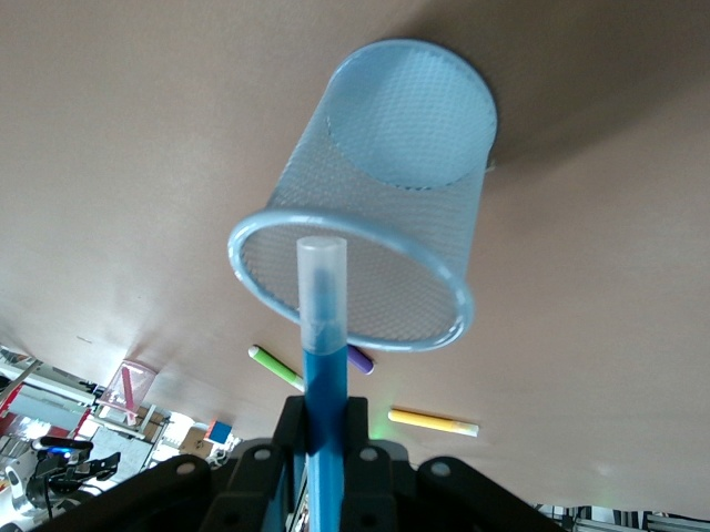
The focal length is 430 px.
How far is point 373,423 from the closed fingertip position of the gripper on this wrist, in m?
0.654

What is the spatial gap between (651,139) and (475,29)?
0.086 meters

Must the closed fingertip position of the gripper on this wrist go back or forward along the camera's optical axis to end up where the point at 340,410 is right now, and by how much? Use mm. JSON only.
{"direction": "back", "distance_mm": 19}

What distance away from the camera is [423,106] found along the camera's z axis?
0.149 m

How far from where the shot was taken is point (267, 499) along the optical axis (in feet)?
0.309

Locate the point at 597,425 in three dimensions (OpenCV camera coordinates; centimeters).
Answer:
(26.0, 17.1, 46.2)

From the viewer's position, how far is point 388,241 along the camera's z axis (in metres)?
0.118

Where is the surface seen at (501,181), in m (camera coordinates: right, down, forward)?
(0.073, -0.044, 0.216)

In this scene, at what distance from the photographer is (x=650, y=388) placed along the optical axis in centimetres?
35.5

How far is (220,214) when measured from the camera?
321 millimetres

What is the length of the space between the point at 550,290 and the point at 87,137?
32.7cm

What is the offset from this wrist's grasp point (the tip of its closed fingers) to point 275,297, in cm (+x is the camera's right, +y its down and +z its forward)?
(-2.4, -4.7, 1.8)

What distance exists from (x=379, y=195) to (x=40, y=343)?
135.7 centimetres

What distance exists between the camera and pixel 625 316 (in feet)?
0.925

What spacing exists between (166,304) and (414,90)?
479 millimetres

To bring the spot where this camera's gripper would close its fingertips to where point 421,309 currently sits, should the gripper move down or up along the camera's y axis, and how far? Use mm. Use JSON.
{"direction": "up", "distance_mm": 42}

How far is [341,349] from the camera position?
13.9 centimetres

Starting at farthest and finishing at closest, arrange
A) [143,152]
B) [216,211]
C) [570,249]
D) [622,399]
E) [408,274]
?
[622,399] > [216,211] > [143,152] > [570,249] > [408,274]

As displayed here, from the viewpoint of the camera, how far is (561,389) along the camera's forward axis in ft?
1.345

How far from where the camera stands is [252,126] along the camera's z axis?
0.235 metres

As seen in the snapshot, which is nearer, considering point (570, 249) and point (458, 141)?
point (458, 141)

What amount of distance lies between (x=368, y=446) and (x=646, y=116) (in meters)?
0.162

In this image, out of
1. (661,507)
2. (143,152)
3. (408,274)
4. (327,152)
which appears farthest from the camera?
(661,507)

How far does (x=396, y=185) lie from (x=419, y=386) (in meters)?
0.434

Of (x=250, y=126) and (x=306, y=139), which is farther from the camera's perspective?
(x=250, y=126)

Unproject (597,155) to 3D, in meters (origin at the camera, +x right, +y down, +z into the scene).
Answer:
(0.106, -0.050, 0.188)

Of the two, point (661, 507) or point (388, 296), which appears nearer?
point (388, 296)
